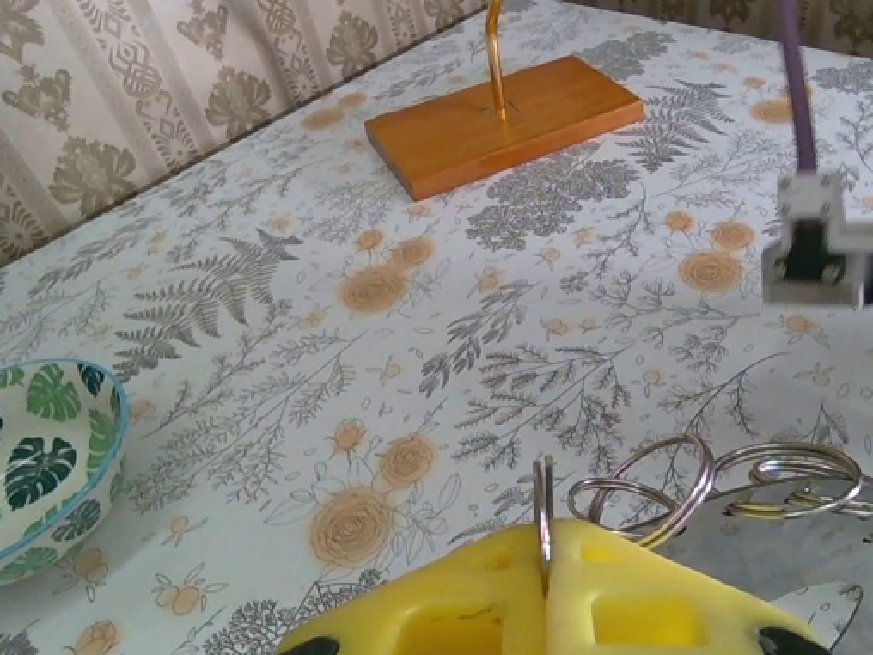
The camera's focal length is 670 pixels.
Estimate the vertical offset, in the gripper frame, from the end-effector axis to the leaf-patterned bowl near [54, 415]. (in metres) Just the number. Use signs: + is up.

-0.130

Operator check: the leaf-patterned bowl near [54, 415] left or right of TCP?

left

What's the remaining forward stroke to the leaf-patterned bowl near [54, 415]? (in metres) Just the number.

0.221

